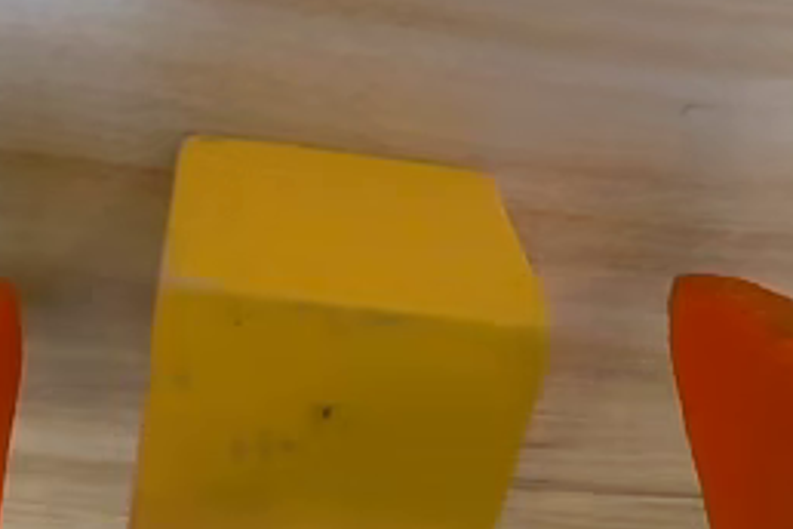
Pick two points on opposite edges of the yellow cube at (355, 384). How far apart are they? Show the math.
True size ≈ 3.8 cm
Endpoints: (152, 357), (530, 408)
Apparent size = √((530 − 152)² + (408 − 357)²) = 381 px
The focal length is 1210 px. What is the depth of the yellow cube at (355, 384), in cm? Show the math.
Depth = focal length × true size ÷ apparent size = 1210 × 3.8 ÷ 381 = 12.1 cm
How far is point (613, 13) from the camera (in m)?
0.14
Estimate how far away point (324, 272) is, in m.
0.12
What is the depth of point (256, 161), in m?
0.14
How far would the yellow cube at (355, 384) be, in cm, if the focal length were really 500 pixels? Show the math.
Depth = focal length × true size ÷ apparent size = 500 × 3.8 ÷ 381 = 5.0 cm
